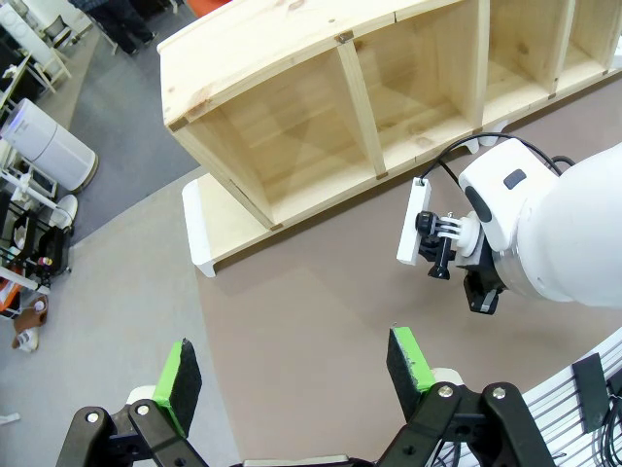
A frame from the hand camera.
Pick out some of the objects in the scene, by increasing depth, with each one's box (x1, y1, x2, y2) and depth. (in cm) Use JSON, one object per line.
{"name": "wooden shelf", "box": [158, 0, 622, 265], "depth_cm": 60.7}
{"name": "white air purifier", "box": [0, 99, 98, 191], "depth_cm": 196.0}
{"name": "brown plush toy", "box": [12, 295, 48, 352], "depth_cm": 203.0}

